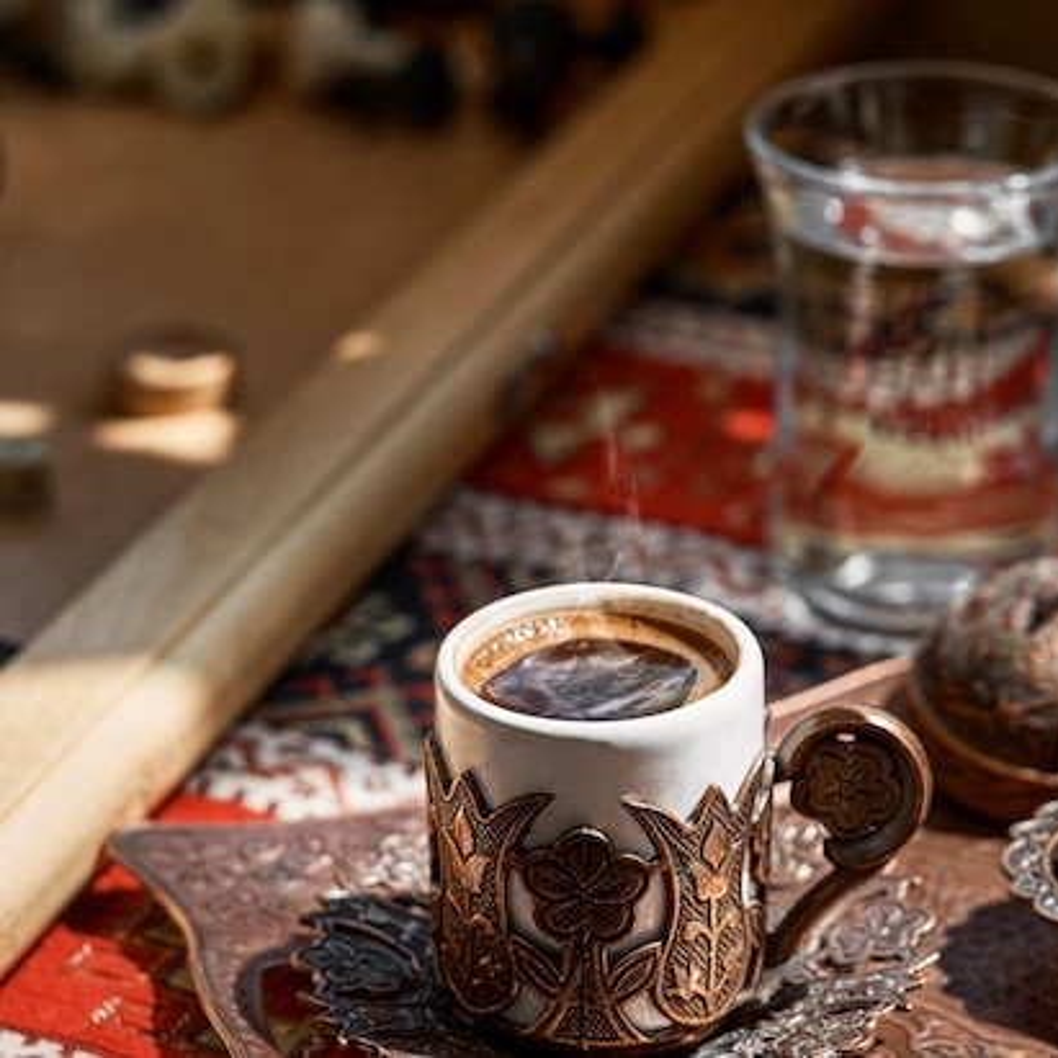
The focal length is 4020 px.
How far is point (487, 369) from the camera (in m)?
0.919
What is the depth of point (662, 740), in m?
0.659
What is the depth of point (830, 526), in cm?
86.4
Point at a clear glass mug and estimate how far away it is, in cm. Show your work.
Position in the image: (946, 330)
Endpoints: (920, 629), (961, 63)
Apparent span = √((961 − 920)² + (629 − 63)²) = 567 px
Physical span ≈ 12.1 cm
Distance from the camera = focal length × physical span ÷ apparent span = 4020 × 12.1 ÷ 567 = 85.8 cm
